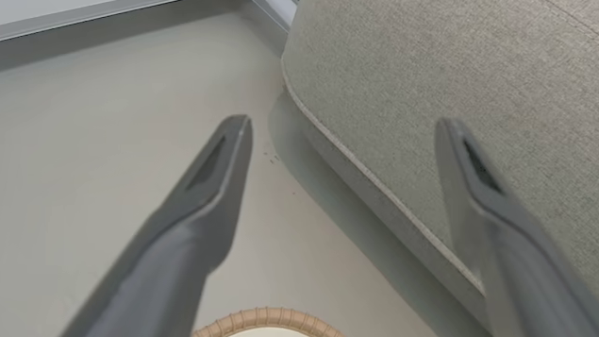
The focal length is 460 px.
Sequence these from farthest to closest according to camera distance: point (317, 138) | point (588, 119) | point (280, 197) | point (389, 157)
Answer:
point (280, 197) > point (317, 138) > point (389, 157) > point (588, 119)

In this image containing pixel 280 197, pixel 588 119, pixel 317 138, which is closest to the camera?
pixel 588 119

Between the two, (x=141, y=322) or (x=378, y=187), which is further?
(x=378, y=187)

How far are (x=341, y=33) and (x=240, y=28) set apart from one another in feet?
1.15

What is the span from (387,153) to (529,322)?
339 mm

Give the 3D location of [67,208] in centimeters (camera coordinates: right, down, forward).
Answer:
(-22.7, 3.8, 47.3)

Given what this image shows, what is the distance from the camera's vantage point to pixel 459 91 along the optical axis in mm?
318

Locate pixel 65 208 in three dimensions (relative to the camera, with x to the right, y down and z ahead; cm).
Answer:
(-22.9, 3.7, 47.3)

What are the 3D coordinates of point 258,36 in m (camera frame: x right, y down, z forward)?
(-0.062, -0.203, 0.693)

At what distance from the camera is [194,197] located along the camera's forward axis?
0.270ft

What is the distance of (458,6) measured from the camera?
0.30 metres

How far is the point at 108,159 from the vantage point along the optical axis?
51.3 centimetres

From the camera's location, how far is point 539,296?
2.55 inches

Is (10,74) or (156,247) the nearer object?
(156,247)

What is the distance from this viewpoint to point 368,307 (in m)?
0.48

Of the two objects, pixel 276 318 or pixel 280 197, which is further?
pixel 280 197

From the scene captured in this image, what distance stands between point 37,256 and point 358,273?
1.010 feet

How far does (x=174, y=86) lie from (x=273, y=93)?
129 millimetres

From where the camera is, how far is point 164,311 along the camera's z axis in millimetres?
70

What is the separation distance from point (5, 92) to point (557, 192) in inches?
22.30

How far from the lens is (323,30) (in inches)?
15.75

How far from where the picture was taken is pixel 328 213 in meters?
0.54

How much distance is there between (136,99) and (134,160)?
0.09 m
